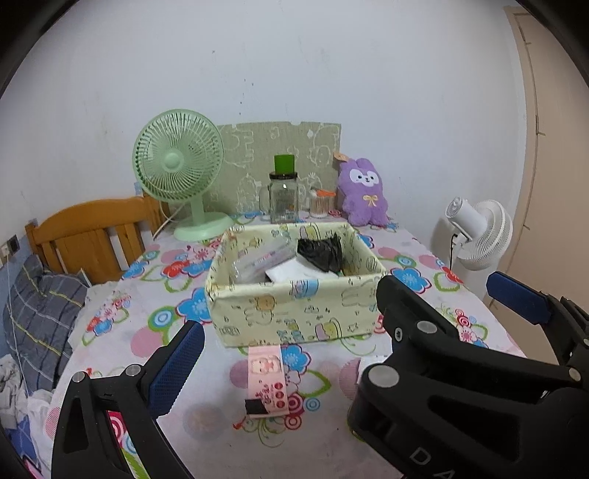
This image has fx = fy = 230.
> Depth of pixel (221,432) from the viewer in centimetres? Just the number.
16.3
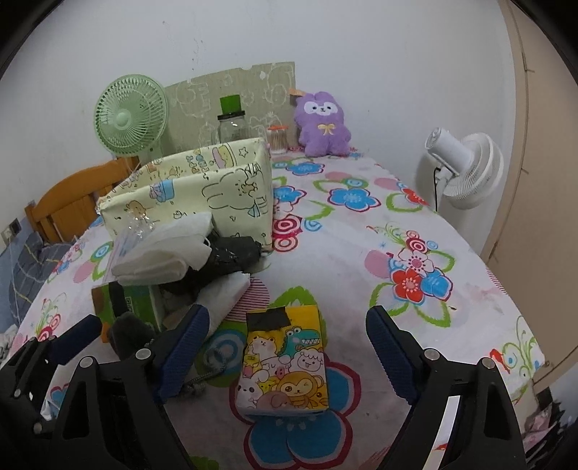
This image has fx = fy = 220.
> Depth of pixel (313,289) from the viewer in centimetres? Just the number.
19.2
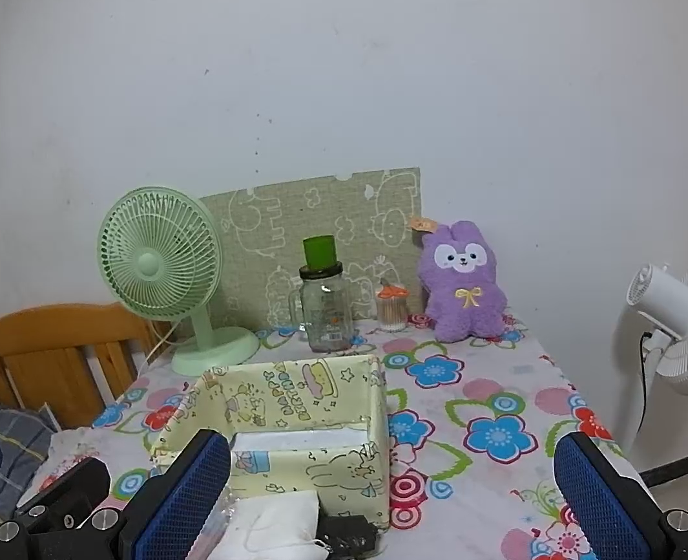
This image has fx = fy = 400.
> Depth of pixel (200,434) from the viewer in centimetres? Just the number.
10.2
